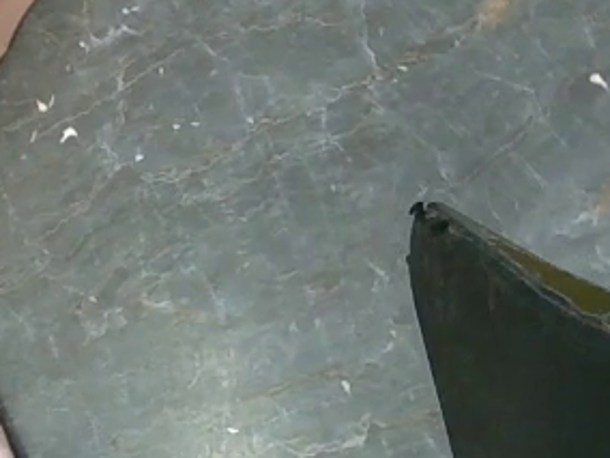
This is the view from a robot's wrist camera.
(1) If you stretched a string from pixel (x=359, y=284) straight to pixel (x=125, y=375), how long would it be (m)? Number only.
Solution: 0.129
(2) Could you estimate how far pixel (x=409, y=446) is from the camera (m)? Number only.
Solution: 0.398
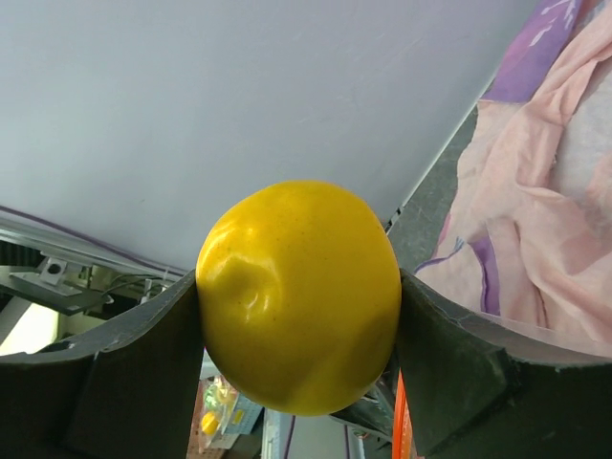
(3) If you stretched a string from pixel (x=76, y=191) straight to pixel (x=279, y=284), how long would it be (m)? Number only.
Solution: 0.737
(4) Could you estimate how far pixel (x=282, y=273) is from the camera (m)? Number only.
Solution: 0.105
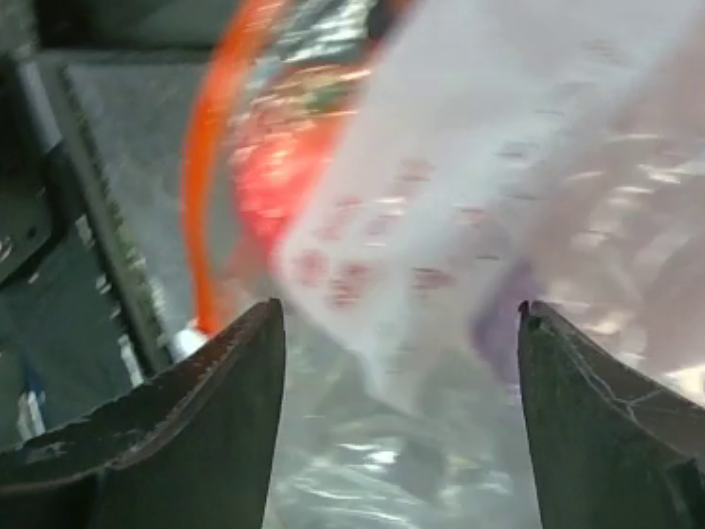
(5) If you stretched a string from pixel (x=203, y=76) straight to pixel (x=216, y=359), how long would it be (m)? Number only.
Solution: 0.259
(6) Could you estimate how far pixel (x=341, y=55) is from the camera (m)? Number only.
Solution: 0.179
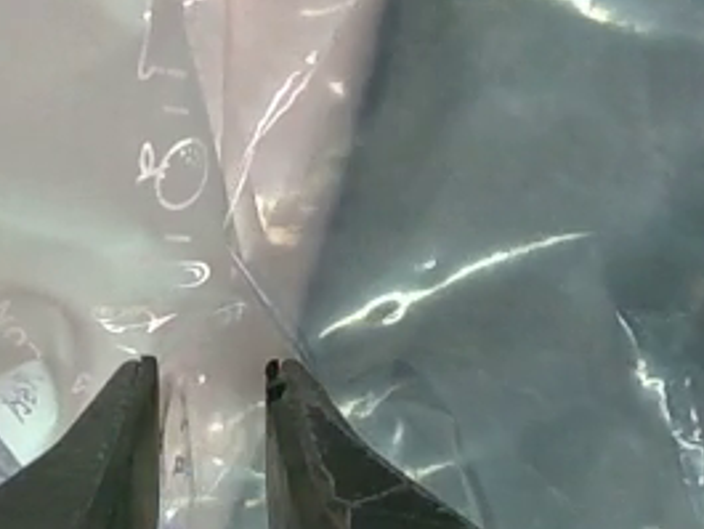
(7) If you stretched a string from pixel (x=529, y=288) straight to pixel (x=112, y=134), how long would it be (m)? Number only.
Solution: 0.072
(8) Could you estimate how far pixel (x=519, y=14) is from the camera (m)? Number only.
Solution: 0.152
